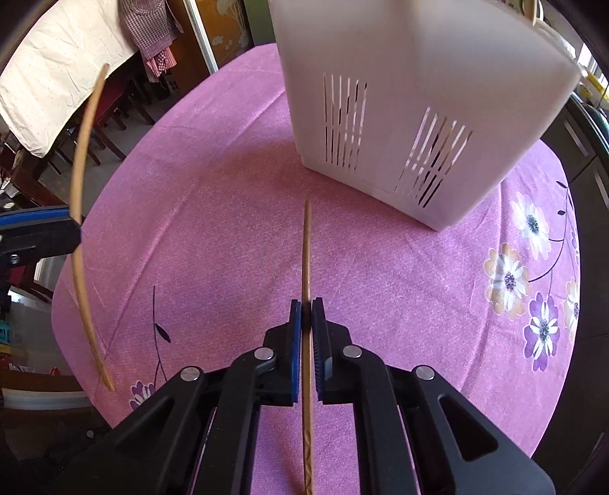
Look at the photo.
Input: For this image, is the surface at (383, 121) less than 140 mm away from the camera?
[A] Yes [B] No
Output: A
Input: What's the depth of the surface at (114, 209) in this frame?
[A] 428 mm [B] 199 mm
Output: B
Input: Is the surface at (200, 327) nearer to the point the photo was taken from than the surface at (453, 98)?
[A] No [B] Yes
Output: A
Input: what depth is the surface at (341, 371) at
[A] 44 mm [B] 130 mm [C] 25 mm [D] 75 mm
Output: D
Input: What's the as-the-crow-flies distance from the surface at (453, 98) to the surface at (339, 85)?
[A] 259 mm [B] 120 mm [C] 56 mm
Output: C
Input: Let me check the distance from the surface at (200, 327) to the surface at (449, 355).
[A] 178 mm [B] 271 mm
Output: A
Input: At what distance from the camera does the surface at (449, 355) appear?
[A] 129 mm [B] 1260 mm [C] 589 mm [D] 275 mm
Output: A
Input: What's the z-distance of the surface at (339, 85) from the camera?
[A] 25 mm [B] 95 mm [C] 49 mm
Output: B
